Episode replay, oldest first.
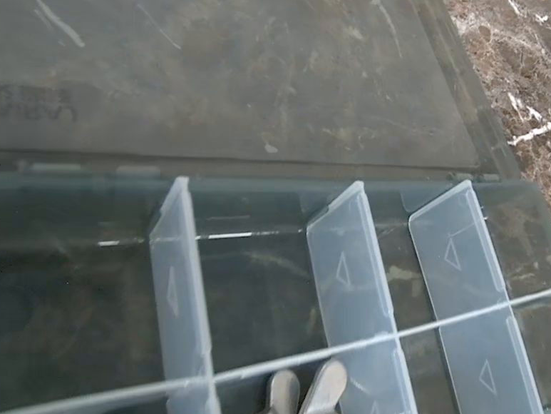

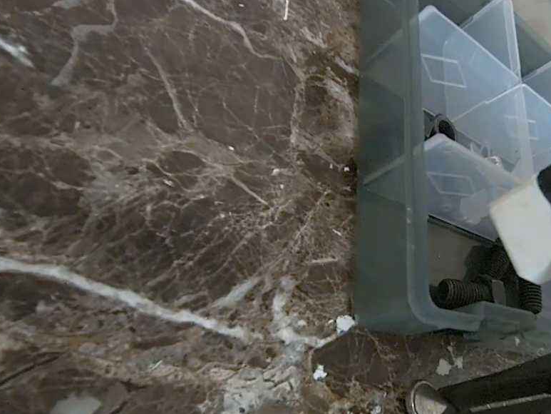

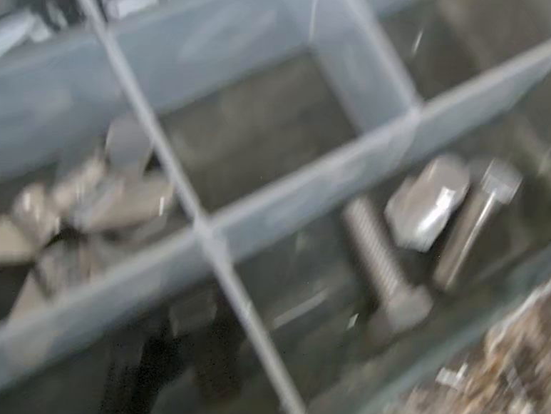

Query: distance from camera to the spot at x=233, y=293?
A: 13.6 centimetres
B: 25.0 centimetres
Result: A: 13.6 centimetres
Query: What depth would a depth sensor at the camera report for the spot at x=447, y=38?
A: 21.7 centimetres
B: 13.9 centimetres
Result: A: 21.7 centimetres
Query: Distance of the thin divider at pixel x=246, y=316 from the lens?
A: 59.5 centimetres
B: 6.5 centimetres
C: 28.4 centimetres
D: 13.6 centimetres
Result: D: 13.6 centimetres
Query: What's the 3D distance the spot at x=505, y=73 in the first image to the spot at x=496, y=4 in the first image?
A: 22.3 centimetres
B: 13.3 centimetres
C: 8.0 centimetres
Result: C: 8.0 centimetres
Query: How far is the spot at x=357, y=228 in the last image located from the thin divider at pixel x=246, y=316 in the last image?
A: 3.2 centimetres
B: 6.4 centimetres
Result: B: 6.4 centimetres
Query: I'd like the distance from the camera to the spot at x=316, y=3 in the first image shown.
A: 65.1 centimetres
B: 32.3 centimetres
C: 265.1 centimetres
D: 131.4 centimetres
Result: B: 32.3 centimetres
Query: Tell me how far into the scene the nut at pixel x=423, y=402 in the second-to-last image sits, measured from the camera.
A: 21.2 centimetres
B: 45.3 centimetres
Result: A: 21.2 centimetres
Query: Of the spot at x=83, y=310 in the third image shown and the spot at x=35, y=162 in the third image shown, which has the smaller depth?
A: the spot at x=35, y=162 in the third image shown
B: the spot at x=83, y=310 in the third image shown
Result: B: the spot at x=83, y=310 in the third image shown
